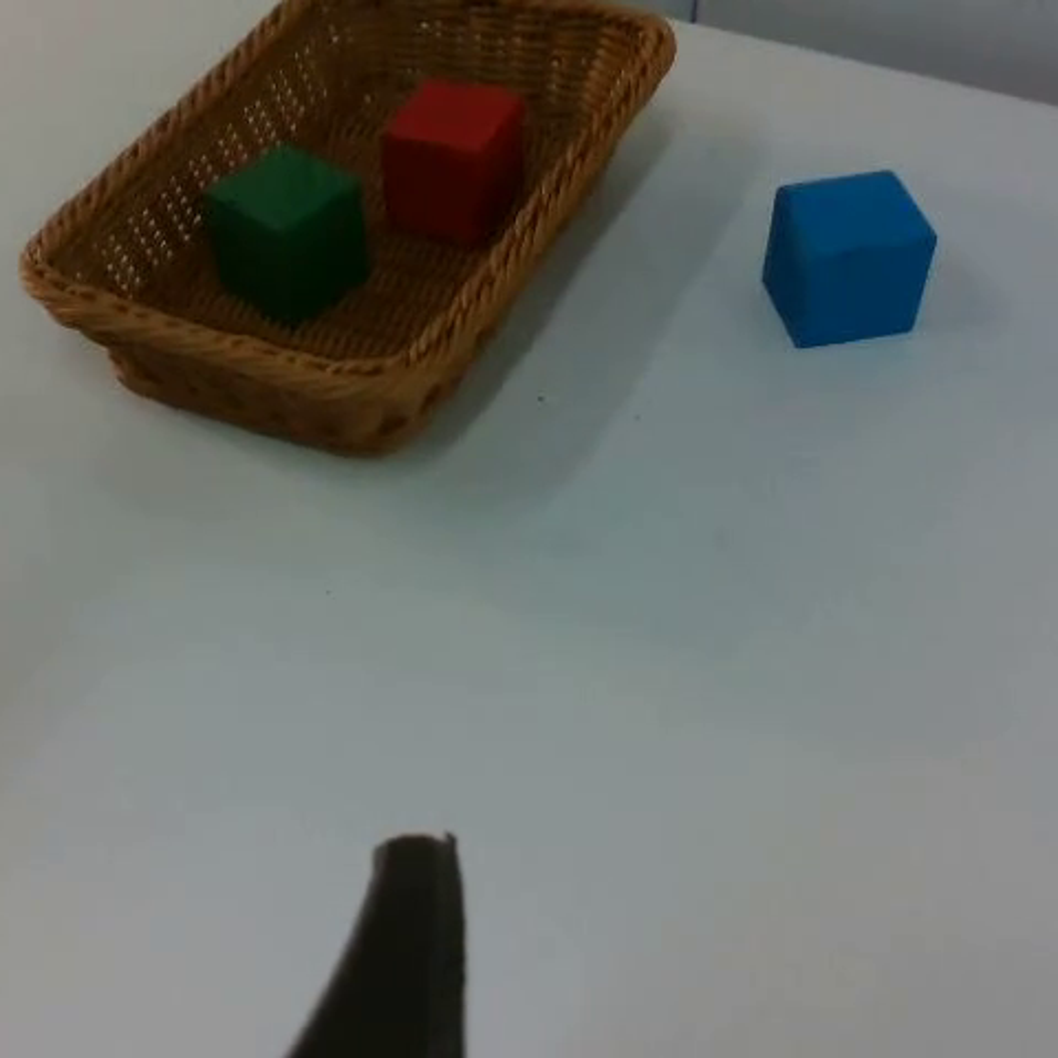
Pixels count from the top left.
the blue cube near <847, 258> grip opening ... 0.07 m
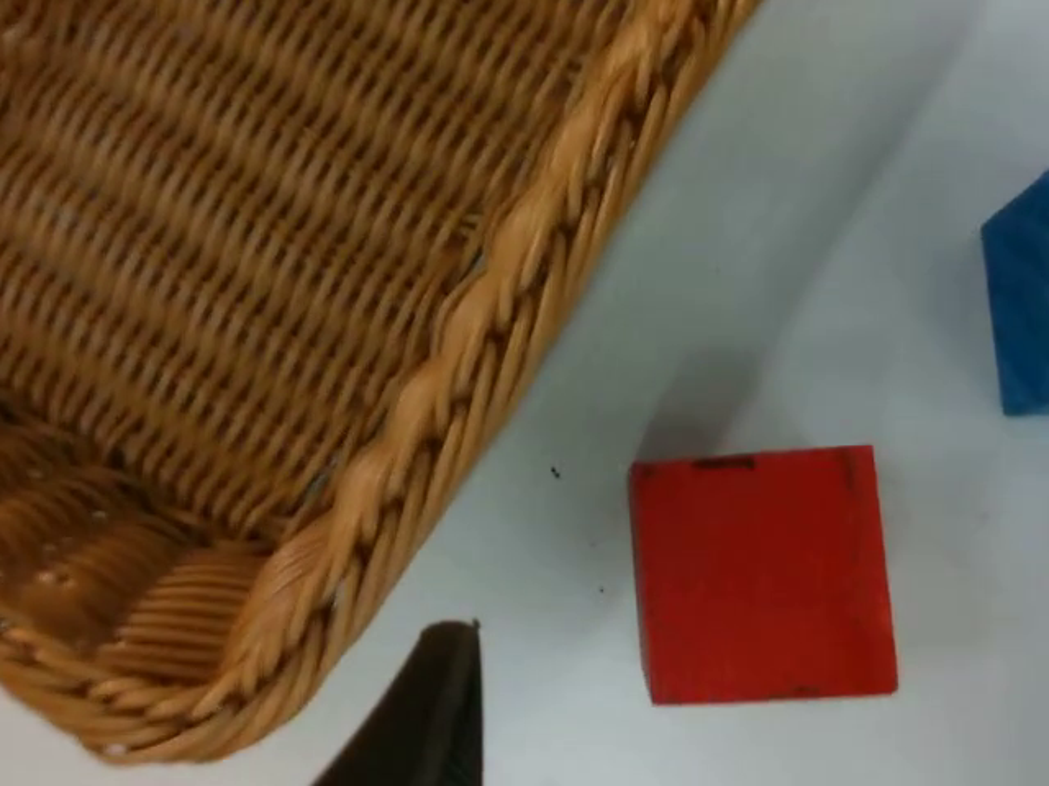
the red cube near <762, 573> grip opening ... 0.05 m
